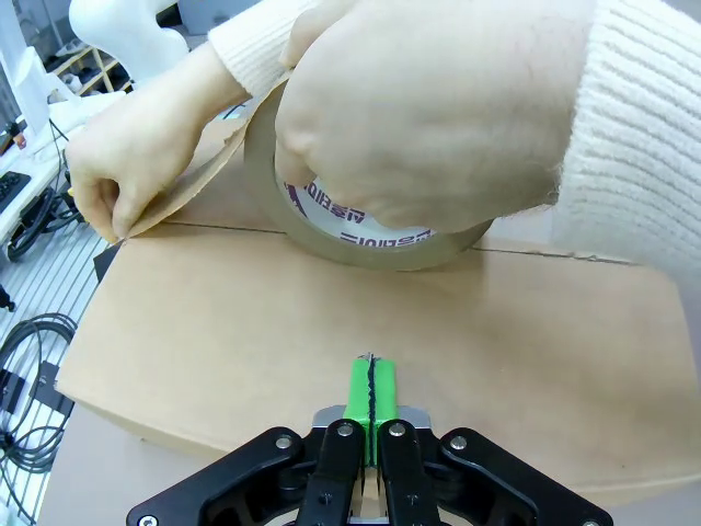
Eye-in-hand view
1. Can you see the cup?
Nope
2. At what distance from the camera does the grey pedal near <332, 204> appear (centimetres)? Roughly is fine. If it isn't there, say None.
None
